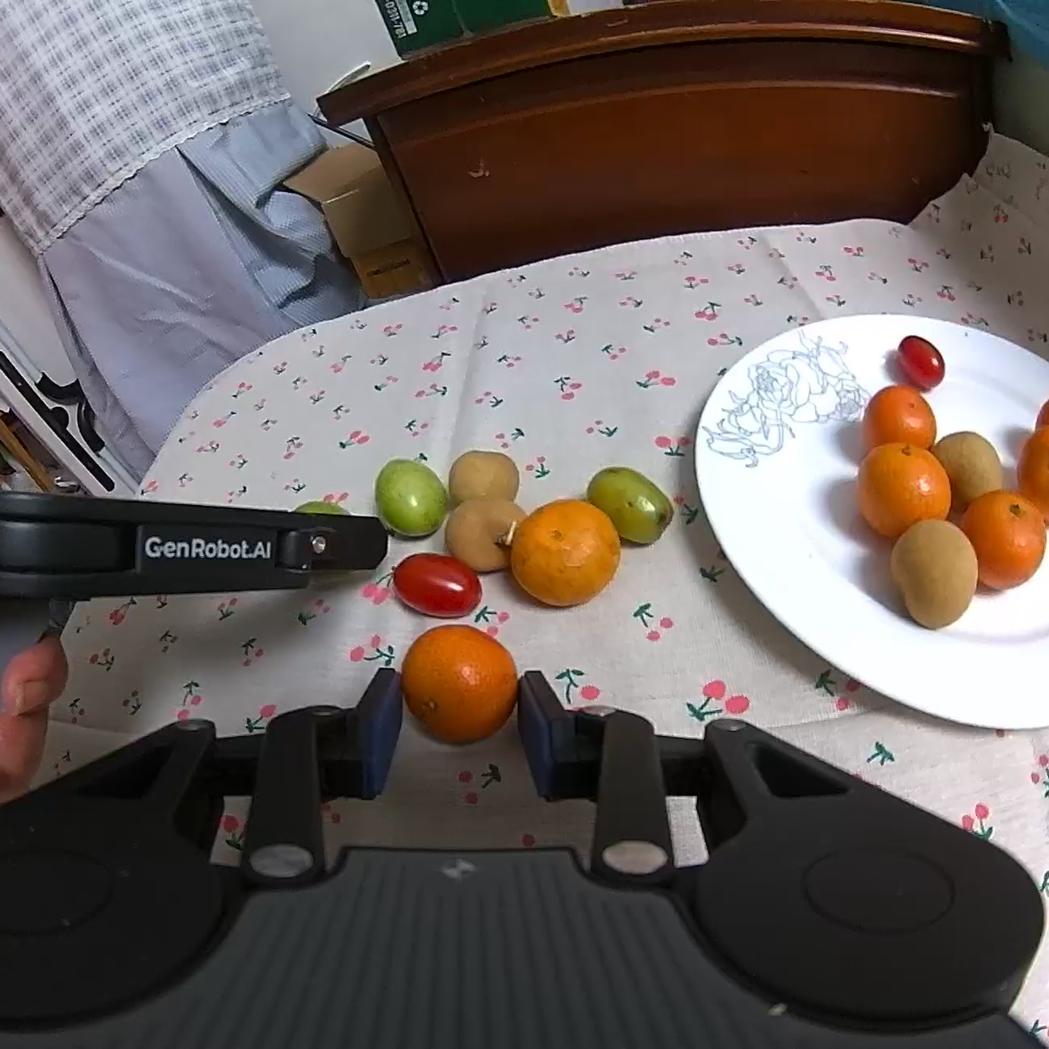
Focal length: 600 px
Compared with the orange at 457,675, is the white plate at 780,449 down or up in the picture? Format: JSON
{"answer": "up"}
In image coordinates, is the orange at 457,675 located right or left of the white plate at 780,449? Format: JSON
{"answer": "left"}
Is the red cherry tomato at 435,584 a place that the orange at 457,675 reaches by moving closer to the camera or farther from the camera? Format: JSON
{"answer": "farther"}
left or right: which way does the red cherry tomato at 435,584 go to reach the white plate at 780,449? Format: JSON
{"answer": "right"}
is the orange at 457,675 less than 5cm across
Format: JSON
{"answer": true}
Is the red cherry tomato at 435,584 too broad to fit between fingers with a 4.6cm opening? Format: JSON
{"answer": false}
